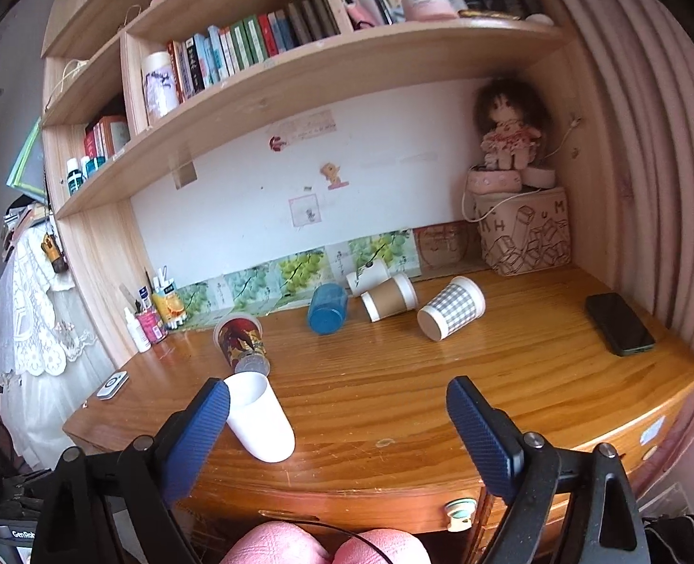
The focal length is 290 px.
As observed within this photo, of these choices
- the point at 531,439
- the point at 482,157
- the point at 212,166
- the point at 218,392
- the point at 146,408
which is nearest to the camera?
the point at 531,439

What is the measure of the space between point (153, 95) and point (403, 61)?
44.3 centimetres

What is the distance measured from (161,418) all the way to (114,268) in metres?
0.530

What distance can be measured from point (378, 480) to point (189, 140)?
2.177 ft

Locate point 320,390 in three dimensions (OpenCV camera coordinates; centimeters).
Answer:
(-3.4, 14.3, 36.5)

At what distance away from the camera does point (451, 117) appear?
1.850ft

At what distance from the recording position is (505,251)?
1.691ft

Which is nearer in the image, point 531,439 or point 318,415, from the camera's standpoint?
point 531,439

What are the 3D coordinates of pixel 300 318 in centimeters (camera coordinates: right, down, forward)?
(-9.7, 7.6, 60.2)

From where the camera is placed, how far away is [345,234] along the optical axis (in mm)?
696

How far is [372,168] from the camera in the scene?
63.3 centimetres

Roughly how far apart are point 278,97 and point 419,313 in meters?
0.452

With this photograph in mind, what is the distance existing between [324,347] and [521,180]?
1.668 feet

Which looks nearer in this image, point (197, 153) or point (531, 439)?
point (531, 439)

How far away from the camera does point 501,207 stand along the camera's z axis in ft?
1.598

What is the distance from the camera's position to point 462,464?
0.680 ft

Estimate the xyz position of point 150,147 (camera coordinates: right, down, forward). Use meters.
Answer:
(-0.371, -0.263, 0.421)

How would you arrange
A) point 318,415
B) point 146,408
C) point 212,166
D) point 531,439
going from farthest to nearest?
point 212,166 → point 146,408 → point 318,415 → point 531,439

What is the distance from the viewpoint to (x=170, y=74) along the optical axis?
36.6 cm

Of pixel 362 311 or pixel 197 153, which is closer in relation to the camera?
pixel 362 311

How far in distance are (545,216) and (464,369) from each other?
0.373 meters

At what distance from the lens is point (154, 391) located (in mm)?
450

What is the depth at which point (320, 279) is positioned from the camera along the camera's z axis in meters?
0.742
